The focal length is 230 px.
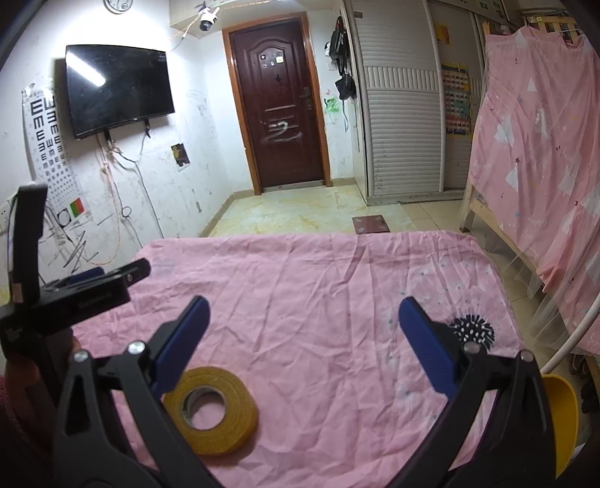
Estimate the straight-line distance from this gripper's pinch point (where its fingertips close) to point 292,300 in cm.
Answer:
11.2

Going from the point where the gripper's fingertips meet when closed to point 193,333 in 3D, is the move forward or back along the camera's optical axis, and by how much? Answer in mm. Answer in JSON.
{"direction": "back", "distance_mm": 41}

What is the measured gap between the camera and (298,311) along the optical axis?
222 mm

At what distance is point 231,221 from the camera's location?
219.5 cm

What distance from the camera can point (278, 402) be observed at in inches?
5.66

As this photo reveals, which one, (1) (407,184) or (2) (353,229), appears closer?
(2) (353,229)

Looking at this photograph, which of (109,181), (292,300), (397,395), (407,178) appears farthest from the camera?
(407,178)

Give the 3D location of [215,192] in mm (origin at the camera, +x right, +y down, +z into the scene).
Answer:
(-918, -460, 2247)

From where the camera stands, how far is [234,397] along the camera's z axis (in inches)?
5.42

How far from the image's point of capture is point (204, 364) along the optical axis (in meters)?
0.176

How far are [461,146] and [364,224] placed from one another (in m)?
1.255

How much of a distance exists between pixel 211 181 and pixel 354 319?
7.478ft

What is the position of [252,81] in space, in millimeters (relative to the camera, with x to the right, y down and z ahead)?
(-558, -1670, 2042)

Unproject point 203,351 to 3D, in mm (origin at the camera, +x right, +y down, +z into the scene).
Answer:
(-97, 111, 189)

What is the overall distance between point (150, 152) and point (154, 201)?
338 millimetres

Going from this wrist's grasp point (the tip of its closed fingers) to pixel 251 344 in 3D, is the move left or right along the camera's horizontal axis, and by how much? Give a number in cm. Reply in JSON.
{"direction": "left", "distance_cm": 4.9}

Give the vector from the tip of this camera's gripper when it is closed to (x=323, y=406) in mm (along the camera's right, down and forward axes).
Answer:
(13, 89, 8)

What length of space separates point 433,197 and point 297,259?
2.094 m

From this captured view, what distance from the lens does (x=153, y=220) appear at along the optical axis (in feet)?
4.207

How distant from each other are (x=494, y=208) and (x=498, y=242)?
0.272 metres

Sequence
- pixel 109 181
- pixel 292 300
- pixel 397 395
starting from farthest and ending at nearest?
pixel 109 181 > pixel 292 300 > pixel 397 395

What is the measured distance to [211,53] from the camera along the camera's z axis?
1763mm

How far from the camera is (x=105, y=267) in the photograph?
2.765ft

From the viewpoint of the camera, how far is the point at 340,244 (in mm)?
293

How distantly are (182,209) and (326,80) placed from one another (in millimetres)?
1839

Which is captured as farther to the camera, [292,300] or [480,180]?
[480,180]

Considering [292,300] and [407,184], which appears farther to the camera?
[407,184]
